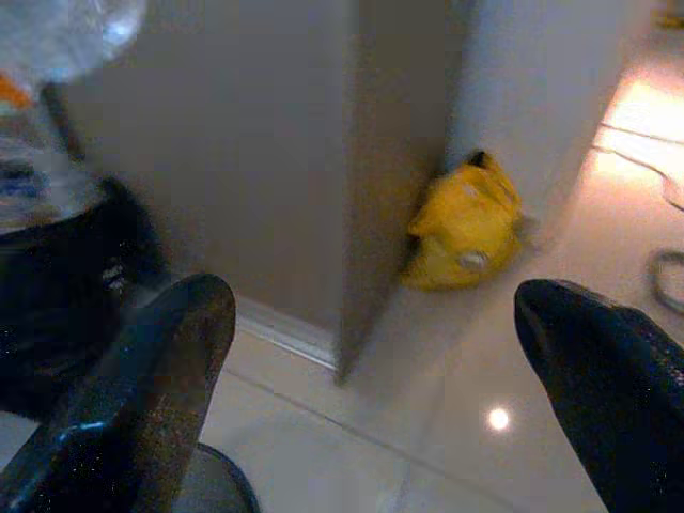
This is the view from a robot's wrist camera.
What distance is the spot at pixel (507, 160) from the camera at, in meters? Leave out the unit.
1.001

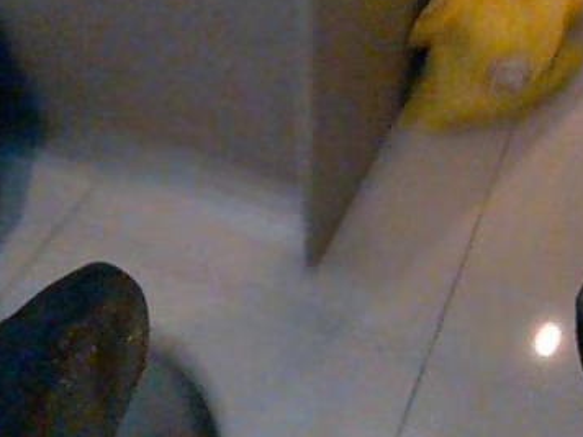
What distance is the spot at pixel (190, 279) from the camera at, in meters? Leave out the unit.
0.883

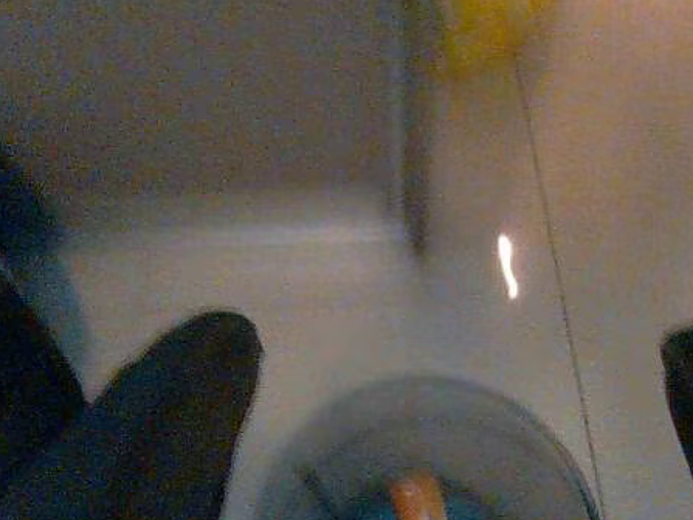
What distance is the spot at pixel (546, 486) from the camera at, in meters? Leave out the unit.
0.484

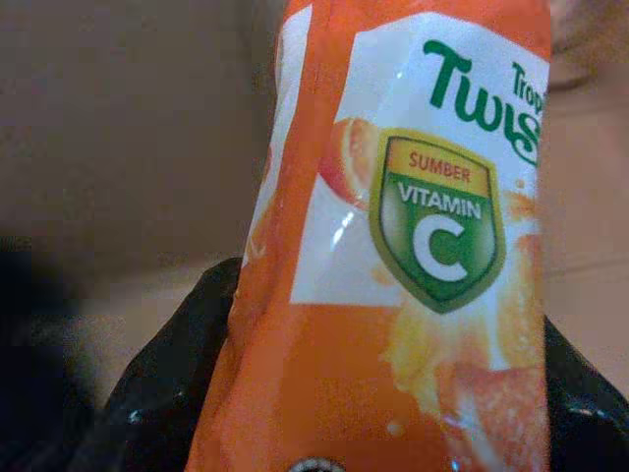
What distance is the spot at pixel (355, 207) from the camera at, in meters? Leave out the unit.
0.061

